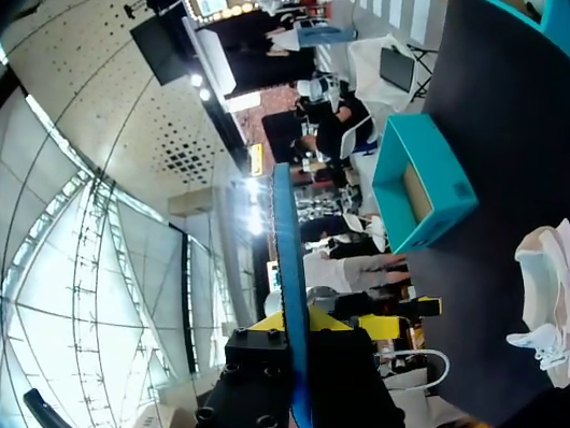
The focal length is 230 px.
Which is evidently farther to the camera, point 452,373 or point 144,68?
point 144,68

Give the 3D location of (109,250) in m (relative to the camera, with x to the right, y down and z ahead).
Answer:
(-3.699, 0.692, 3.641)

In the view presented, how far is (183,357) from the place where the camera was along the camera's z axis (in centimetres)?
435.2

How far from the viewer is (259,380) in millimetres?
64

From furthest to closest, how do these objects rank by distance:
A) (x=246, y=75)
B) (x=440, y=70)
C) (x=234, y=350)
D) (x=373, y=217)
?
1. (x=246, y=75)
2. (x=373, y=217)
3. (x=440, y=70)
4. (x=234, y=350)

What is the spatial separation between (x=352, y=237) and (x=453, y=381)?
2638 millimetres

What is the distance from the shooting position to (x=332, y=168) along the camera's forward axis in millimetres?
5143

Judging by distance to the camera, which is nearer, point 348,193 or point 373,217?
point 373,217

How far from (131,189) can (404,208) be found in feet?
20.790

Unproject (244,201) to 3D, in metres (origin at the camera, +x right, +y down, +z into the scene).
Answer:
(-1.228, -0.379, 6.821)

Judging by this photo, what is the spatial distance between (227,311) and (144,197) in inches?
161.14

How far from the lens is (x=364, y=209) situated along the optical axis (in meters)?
4.325

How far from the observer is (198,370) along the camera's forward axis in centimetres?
456.5

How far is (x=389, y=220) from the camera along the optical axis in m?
0.772

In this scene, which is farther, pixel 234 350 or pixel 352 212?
pixel 352 212

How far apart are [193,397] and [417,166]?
236.82 inches

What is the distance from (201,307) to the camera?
5.596 m

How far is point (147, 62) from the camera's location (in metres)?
3.215

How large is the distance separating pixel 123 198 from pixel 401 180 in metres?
5.682

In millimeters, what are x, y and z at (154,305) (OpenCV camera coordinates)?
(-3072, 2072, 4308)

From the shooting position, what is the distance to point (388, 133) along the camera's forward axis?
58.5cm

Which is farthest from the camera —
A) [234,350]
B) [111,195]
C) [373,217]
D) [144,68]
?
[111,195]

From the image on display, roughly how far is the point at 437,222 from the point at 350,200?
4.242 meters
